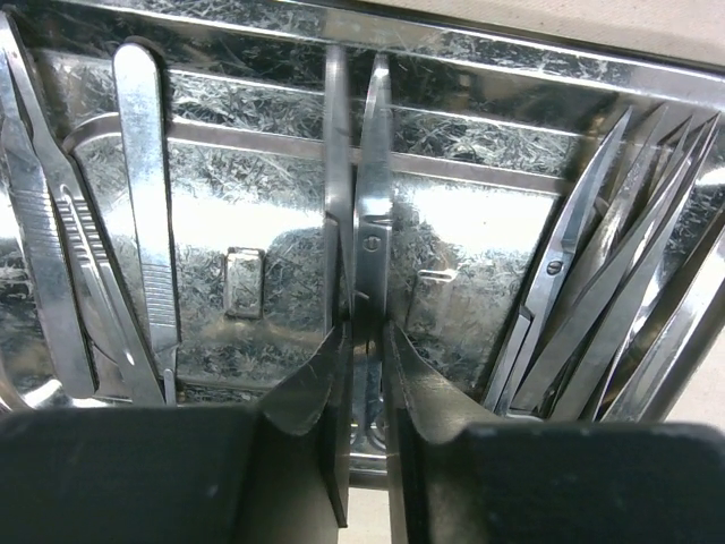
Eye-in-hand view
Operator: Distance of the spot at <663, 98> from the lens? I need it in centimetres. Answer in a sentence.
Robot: It's about 11.6 centimeters away.
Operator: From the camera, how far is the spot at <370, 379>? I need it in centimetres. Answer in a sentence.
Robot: It's roughly 15.7 centimeters from the lens.
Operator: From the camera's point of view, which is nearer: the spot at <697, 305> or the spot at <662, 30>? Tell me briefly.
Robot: the spot at <662, 30>
